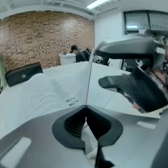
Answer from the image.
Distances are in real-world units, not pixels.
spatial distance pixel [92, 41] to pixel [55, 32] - 1.65 m
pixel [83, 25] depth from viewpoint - 1.64 m
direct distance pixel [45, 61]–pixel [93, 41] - 2.23 m
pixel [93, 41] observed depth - 2.26 m
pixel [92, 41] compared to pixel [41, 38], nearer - pixel [41, 38]
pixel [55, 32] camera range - 1.30 m
